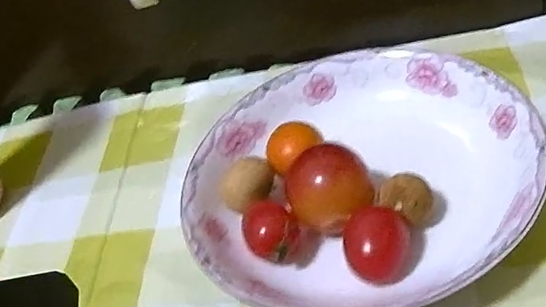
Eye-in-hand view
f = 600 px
Which direction must the red cherry tomato at x=376, y=235 be moved, horizontally, to be centred in the photograph?
[a] right
[b] left
=> [b] left
Using the red cherry tomato at x=376, y=235 as the anchor, which vertical direction in the image is the plate at x=443, y=119? Pick up or down.
[a] up
[b] down
=> [a] up
If the fingers spread to 1.2 cm, is the red cherry tomato at x=376, y=235 too wide for them?
[a] No
[b] Yes
=> [b] Yes
